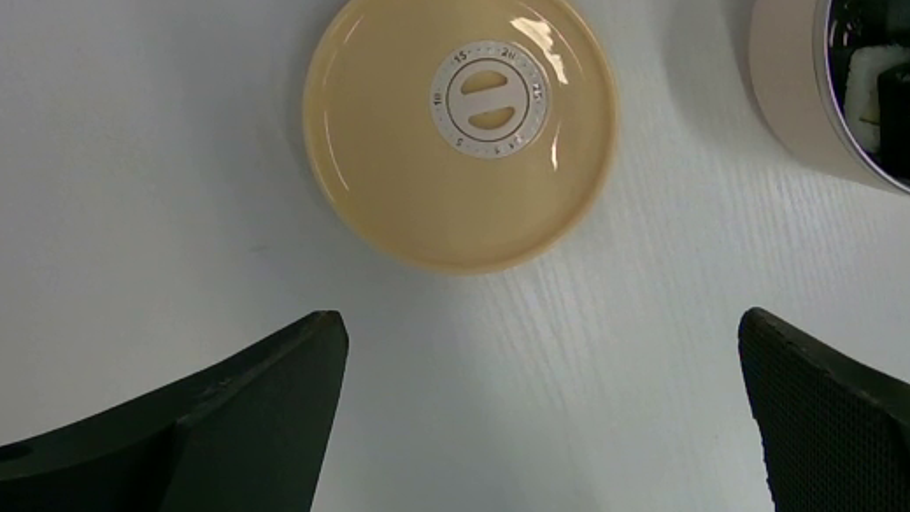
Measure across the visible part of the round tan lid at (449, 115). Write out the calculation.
Real size ≈ 11.6 cm
Edge pixels: (304, 115), (616, 115)
Size in pixels = 616 - 304 = 312 px
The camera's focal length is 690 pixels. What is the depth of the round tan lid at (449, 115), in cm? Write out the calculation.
Depth = focal length × real size / size in pixels = 690 × 11.6 / 312 = 25.7 cm
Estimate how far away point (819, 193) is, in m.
0.288
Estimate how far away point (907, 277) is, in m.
0.301
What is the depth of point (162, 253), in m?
0.259
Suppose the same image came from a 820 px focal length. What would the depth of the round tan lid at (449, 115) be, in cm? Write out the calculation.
Depth = focal length × real size / size in pixels = 820 × 11.6 / 312 = 30.5 cm
